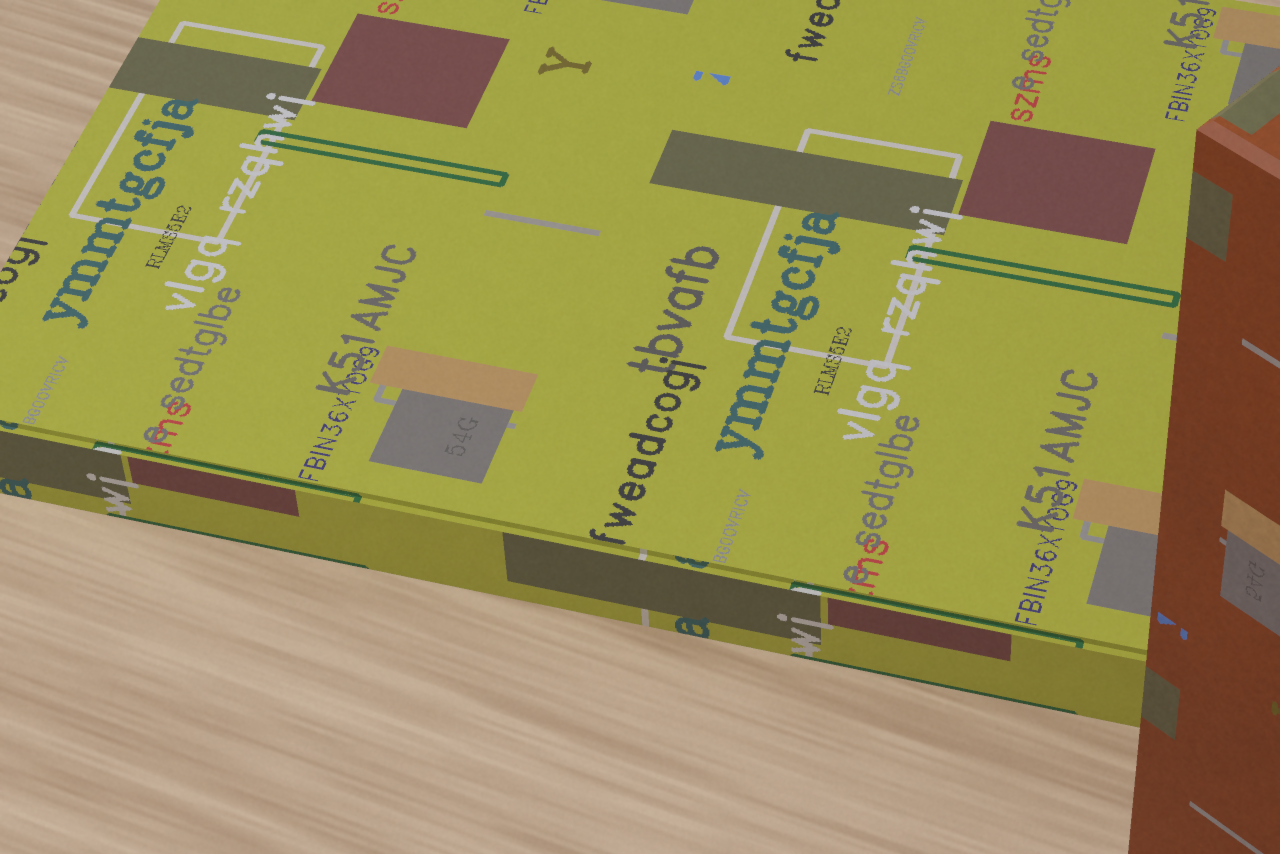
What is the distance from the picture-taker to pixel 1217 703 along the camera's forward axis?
0.296 metres

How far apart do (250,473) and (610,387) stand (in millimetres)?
49

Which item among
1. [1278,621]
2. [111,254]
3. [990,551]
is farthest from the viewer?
[111,254]

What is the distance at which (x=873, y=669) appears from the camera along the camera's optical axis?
46.9 centimetres

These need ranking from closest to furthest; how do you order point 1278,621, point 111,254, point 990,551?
point 1278,621 → point 990,551 → point 111,254

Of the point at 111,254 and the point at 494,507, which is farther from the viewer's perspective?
the point at 111,254

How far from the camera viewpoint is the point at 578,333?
493 millimetres

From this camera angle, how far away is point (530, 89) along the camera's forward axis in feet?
1.728

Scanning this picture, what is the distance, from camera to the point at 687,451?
1.567 ft

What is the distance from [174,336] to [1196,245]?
0.253 m

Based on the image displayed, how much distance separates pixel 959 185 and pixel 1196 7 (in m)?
0.051

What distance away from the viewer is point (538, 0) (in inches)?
21.26

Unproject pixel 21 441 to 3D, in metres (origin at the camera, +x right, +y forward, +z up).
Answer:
(-0.082, 0.487, -0.002)

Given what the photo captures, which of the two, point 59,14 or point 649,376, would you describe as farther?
point 59,14

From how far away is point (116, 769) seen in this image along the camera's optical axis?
0.464 meters

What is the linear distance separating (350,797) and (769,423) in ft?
0.243

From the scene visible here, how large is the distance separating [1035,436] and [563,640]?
6.7 cm

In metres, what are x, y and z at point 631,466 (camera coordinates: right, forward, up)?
(-0.001, 0.476, -0.005)

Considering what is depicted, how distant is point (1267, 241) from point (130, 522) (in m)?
0.261

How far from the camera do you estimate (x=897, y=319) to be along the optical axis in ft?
1.615

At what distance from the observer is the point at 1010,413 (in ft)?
1.574

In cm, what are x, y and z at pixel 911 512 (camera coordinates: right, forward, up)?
(3.5, 46.9, -1.1)
